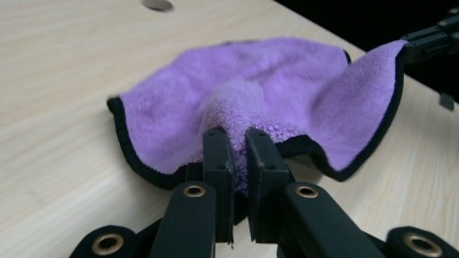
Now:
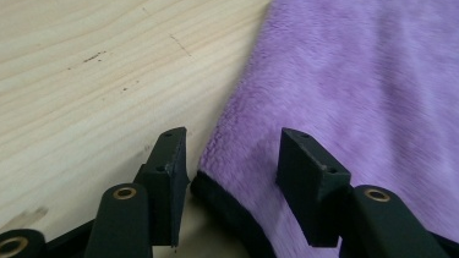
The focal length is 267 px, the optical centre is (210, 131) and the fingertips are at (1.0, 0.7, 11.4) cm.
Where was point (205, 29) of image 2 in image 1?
[66, 179]
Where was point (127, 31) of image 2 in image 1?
out of view
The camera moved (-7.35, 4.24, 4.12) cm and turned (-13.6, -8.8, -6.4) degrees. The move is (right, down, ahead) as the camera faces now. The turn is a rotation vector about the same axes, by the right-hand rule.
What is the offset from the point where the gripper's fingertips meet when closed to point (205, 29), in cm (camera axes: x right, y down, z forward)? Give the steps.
In image 1: (66, 179)
Lens distortion: small
Without the rotation = (66, 179) rotated by (13.6, 8.8, 6.4) degrees = (115, 101)
Disparity in x = 115 - 205 = -90 px
Pixels from centre = 115 - 210 = -95 px
Depth = (focal length · move right - pixels from centre · move ahead) / disparity = (267 · (-7.35) - (-95) · 4.12) / (-90) = (-1962.45 - (-391.4)) / (-90) = -1571.05 / (-90) = 17.5 cm
Right of the camera = (x - centre x) · depth / focal length = (205 - 210) · 17.5 / 267 = -0.3 cm
Down from the camera = (y - centre y) · depth / focal length = (29 - 131) · 17.5 / 267 = -6.7 cm
From the fingertips = (right, down, depth) - fingertips = (-0.3, -6.7, 17.5) - (1.0, 0.7, 11.4) = (-1.3, -7.4, 6.1) cm
Between the fingers? no
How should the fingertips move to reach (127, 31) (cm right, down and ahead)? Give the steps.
In image 1: out of view, so can't triangulate
Depth ≈ 16.2 cm
Right of the camera = (x - centre x) · depth / focal length = (127 - 210) · 16.2 / 267 = -5.0 cm
Down from the camera = (y - centre y) · depth / focal length = (31 - 131) · 16.2 / 267 = -6.1 cm
From the fingertips = (right, down, depth) - fingertips = (-5.0, -6.1, 16.2) - (1.0, 0.7, 11.4) = (-6.0, -6.8, 4.8) cm
Between the fingers? no
